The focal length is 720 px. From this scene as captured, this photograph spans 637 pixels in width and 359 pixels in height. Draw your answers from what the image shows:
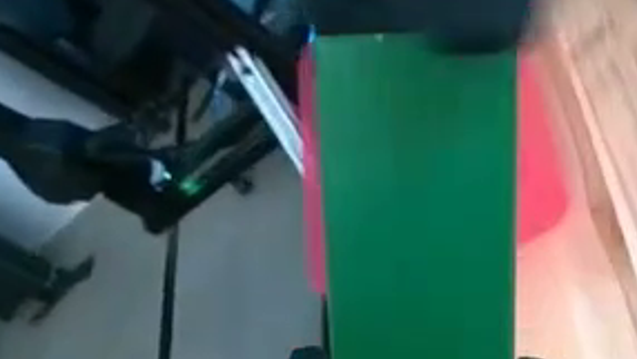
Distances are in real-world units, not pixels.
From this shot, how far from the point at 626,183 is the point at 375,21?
1.321 feet

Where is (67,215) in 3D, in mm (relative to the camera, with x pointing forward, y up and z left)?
(3430, -173, 1124)

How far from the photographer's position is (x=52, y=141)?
76.2 cm

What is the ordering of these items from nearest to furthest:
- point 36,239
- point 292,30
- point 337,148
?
1. point 337,148
2. point 292,30
3. point 36,239

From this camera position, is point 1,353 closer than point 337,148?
No

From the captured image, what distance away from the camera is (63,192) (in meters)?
0.79

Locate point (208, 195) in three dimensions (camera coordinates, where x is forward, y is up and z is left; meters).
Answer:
(0.829, -0.019, 0.120)

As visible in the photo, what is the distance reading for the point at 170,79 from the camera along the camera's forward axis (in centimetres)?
333.4

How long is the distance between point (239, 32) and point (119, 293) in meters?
2.35

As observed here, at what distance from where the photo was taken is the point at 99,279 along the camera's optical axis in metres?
3.01

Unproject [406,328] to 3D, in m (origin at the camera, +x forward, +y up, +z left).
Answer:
(0.089, -0.019, -0.011)

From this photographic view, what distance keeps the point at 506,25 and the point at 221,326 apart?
7.283 ft

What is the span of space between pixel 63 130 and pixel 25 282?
2721 mm

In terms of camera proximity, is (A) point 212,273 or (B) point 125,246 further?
(B) point 125,246

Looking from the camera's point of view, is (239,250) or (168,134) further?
(168,134)

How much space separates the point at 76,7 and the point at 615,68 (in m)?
1.99

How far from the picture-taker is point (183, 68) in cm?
331.7

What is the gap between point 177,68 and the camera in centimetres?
331.6

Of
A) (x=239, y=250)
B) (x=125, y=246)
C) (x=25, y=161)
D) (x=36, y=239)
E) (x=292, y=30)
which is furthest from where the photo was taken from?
(x=36, y=239)

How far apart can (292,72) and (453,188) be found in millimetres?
599

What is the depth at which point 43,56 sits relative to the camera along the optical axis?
308.6 cm

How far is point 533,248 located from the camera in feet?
1.53

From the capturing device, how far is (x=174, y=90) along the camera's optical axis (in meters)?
3.32
